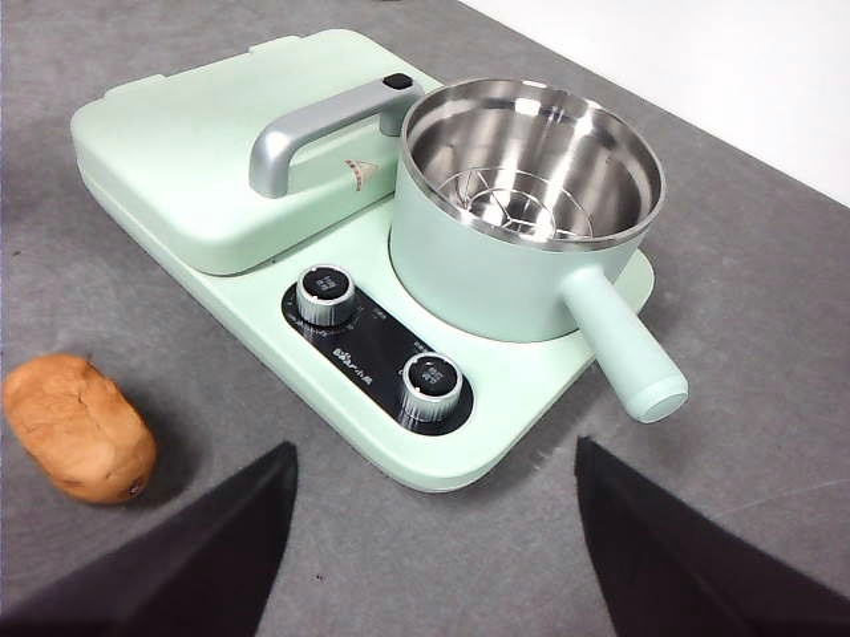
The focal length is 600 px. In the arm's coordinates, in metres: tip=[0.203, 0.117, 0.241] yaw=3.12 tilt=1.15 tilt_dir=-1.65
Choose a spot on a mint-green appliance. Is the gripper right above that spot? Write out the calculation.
Mint-green appliance: at (284, 258)
Where the gripper would land: below the picture
Offset right in the picture ≈ -0.079 m
Offset up in the picture ≈ 0.228 m
Picture right, in the arm's axes = (cos(yaw), sin(yaw)) = (cos(3.12), sin(3.12)) = (-1.000, 0.022)
Picture up, in the arm's axes = (-sin(yaw), cos(yaw)) = (-0.022, -1.000)
Move = offset right × picture right + offset up × picture up = -0.079 × (-1.000, 0.022) + 0.228 × (-0.022, -1.000) = (0.074, -0.230) m
New position = tip + move = (0.203, 0.117) + (0.074, -0.230) = (0.277, -0.113) m
Length of the move = √(0.074² + (-0.230)²) = 0.242 m
Lined up (within 0.02 m)? 0.242 ≥ 0.02, so no
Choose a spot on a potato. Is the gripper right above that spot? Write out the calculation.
Potato: at (69, 414)
Where the gripper would land: below the picture
Offset right in the picture ≈ -0.165 m
Offset up in the picture ≈ 0.112 m
Picture right, in the arm's axes = (cos(yaw), sin(yaw)) = (cos(3.12), sin(3.12)) = (-1.000, 0.022)
Picture up, in the arm's axes = (-sin(yaw), cos(yaw)) = (-0.022, -1.000)
Move = offset right × picture right + offset up × picture up = -0.165 × (-1.000, 0.022) + 0.112 × (-0.022, -1.000) = (0.163, -0.116) m
New position = tip + move = (0.203, 0.117) + (0.163, -0.116) = (0.366, 0.001) m
Length of the move = √(0.163² + (-0.116)²) = 0.200 m
Lined up (within 0.02 m)? 0.200 ≥ 0.02, so no
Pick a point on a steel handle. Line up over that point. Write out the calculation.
Steel handle: at (388, 96)
Where the gripper would land: below the picture
Offset right in the picture ≈ -0.024 m
Offset up in the picture ≈ 0.312 m
Picture right, in the arm's axes = (cos(yaw), sin(yaw)) = (cos(3.12), sin(3.12)) = (-1.000, 0.022)
Picture up, in the arm's axes = (-sin(yaw), cos(yaw)) = (-0.022, -1.000)
Move = offset right × picture right + offset up × picture up = -0.024 × (-1.000, 0.022) + 0.312 × (-0.022, -1.000) = (0.017, -0.313) m
New position = tip + move = (0.203, 0.117) + (0.017, -0.313) = (0.220, -0.196) m
Length of the move = √(0.017² + (-0.313)²) = 0.313 m
Lined up to begin with (within 0.02 m)? 0.313 ≥ 0.02, so no
